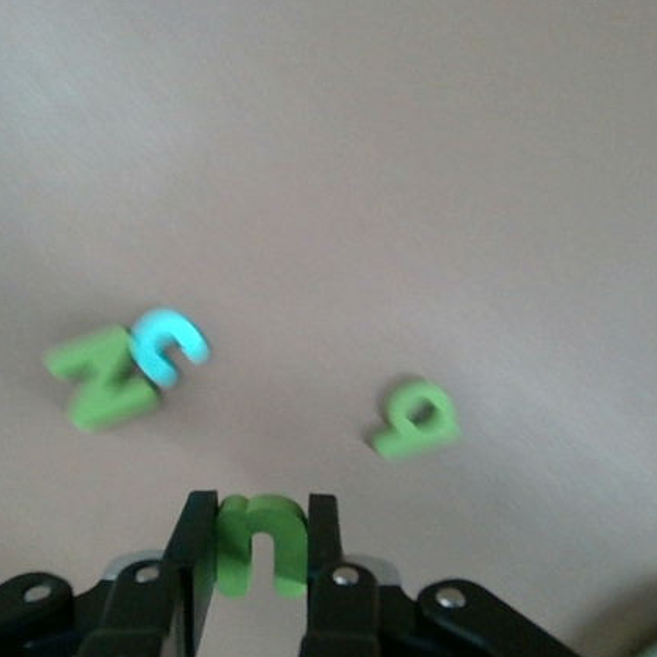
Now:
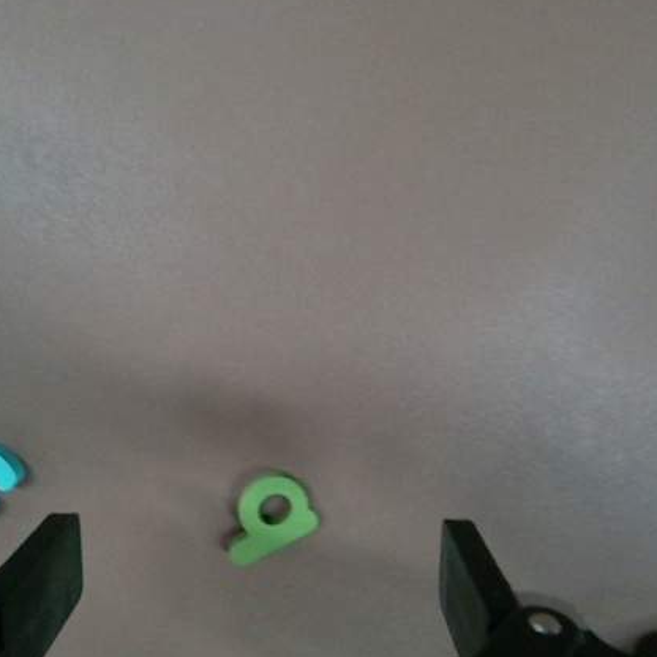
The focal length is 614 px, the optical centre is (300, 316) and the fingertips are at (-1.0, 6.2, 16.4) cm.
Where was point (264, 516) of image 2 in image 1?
[410, 418]
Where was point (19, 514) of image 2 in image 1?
[195, 386]
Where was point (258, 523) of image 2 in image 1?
[406, 424]
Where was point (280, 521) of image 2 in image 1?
[423, 426]
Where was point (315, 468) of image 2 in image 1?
[459, 385]
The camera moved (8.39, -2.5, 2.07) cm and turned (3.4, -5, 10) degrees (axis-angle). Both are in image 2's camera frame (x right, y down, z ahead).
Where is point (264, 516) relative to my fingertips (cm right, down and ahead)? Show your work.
Same point in image 1: (410, 418)
Lens distortion: small
Corrected for the turn = (410, 418) rotated by (-3.4, 5, -10) degrees = (488, 432)
Shift in x = 488 − 264 = 224 px
Pixels from centre = 488 − 300 = 188 px
Depth = (focal length × move right − pixels from centre × move ahead) ÷ shift = (614 × 8.39 − 188 × 2.07) ÷ 224 = (5151.46 − 389.16) ÷ 224 = 4762.3 ÷ 224 = 21.3 cm
Right of the camera = (x − centre x) × depth ÷ focal length = (264 − 300) × 21.3 ÷ 614 = -1.2 cm
Down from the camera = (y − centre y) × depth ÷ focal length = (516 − 316) × 21.3 ÷ 614 = 6.9 cm
From the fingertips = (right, down, depth) − fingertips = (-1.2, 6.9, 21.3) − (-1.0, 6.2, 16.4) = (-0.2, 0.7, 4.9) cm
Between the fingers? no
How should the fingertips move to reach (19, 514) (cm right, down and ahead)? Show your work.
Same point in image 1: (195, 386)
Lens distortion: small
Corrected for the turn = (195, 386) rotated by (-3.4, 5, -10) degrees = (265, 435)
Shift in x = 265 − 19 = 246 px
Pixels from centre = 265 − 300 = -35 px
Depth = (focal length × move right − pixels from centre × move ahead) ÷ shift = (614 × 8.39 − (-35) × 2.07) ÷ 246 = (5151.46 − (-72.45)) ÷ 246 = 5223.91 ÷ 246 = 21.2 cm
Right of the camera = (x − centre x) × depth ÷ focal length = (19 − 300) × 21.2 ÷ 614 = -9.7 cm
Down from the camera = (y − centre y) × depth ÷ focal length = (514 − 316) × 21.2 ÷ 614 = 6.8 cm
From the fingertips = (right, down, depth) − fingertips = (-9.7, 6.8, 21.2) − (-1.0, 6.2, 16.4) = (-8.7, 0.6, 4.8) cm
Between the fingers? no
